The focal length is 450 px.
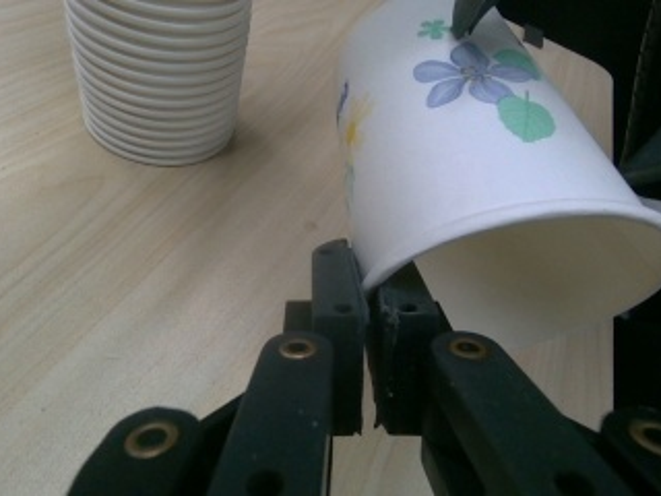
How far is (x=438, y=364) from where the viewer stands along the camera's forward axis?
68mm

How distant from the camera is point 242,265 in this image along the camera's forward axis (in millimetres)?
186

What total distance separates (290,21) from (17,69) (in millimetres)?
188

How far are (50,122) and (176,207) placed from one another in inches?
2.99

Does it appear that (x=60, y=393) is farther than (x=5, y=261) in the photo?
No

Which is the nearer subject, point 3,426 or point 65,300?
point 3,426

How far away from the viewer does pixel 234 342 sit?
0.16 metres

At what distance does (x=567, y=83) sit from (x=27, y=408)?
457mm

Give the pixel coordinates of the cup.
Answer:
[484, 156]

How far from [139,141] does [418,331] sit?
0.17 m

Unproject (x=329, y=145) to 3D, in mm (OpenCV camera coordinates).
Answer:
(-1, -58, 253)

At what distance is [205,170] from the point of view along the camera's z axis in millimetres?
213

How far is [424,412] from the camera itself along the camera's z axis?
78mm

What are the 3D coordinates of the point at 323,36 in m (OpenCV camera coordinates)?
(-0.006, -0.158, 0.334)

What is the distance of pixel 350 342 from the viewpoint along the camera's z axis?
0.251 feet

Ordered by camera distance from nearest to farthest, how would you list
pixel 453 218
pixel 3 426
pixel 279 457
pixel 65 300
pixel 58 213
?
1. pixel 279 457
2. pixel 453 218
3. pixel 3 426
4. pixel 65 300
5. pixel 58 213

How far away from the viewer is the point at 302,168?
234 mm

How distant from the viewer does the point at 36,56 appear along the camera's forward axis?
0.23 meters
